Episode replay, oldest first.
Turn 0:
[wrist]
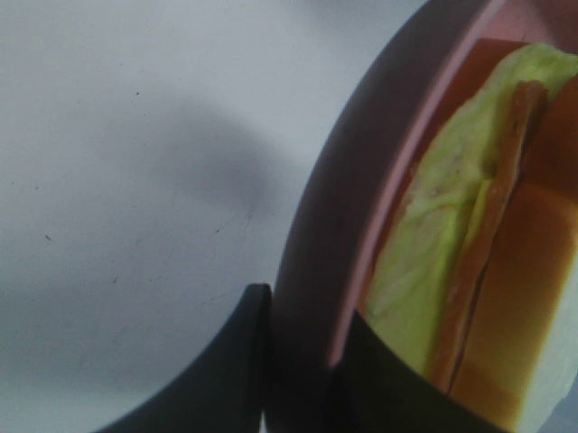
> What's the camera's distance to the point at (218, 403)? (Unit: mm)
66 millimetres
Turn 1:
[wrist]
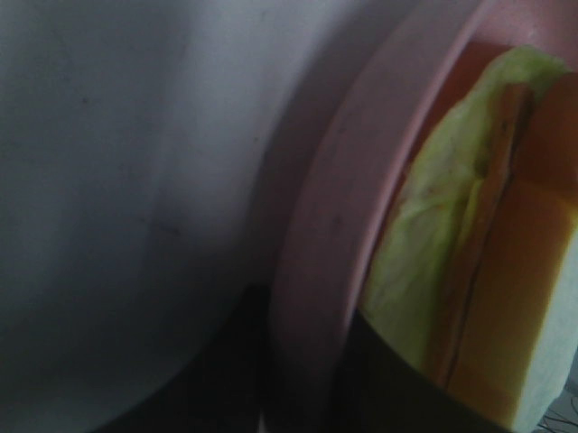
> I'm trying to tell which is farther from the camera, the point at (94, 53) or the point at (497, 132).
the point at (497, 132)
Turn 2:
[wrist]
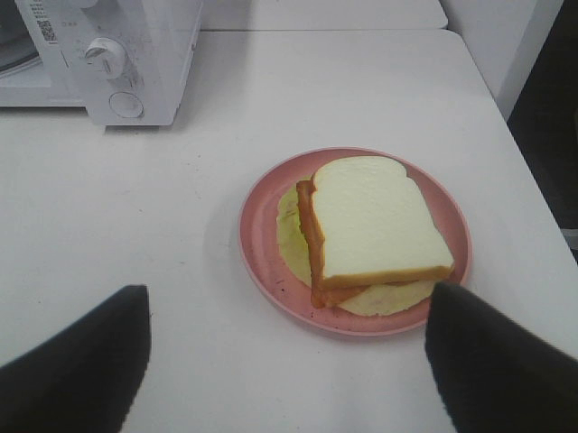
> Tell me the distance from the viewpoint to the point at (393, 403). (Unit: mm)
337 millimetres
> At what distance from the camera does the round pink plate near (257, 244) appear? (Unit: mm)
422 millimetres
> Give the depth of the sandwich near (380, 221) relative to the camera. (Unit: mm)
385 millimetres
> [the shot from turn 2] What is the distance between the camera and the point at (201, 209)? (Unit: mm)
461 millimetres
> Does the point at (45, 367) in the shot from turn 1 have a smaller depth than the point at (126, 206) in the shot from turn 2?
yes
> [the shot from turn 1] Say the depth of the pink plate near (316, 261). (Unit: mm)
81 millimetres
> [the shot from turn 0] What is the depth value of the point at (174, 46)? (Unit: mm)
288 millimetres
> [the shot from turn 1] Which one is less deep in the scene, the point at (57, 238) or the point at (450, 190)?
the point at (57, 238)
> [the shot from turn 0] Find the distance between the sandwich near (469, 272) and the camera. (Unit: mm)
121 millimetres
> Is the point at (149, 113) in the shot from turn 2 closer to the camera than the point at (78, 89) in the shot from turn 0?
no
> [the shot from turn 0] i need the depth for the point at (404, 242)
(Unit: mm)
121 millimetres
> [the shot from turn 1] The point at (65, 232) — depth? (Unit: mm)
88 millimetres
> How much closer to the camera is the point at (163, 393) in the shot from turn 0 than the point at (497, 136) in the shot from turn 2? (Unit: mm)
468 millimetres
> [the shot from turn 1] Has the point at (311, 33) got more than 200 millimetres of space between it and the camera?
no
